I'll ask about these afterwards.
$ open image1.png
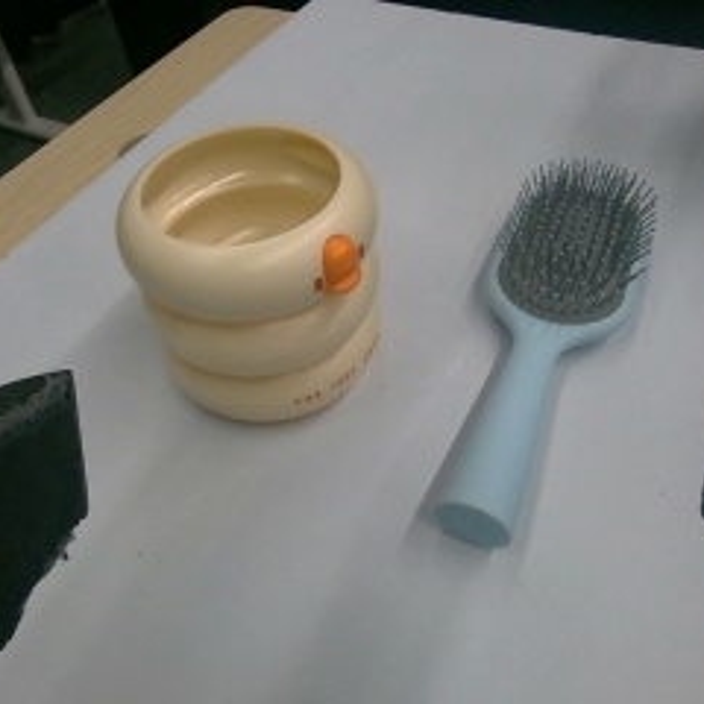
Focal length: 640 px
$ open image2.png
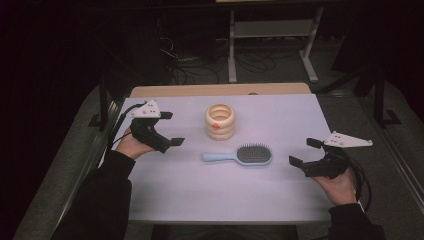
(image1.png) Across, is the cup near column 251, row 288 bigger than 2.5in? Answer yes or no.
Yes.
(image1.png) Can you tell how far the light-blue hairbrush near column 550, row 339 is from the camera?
~11.4in.
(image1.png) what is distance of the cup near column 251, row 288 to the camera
~8.8in.
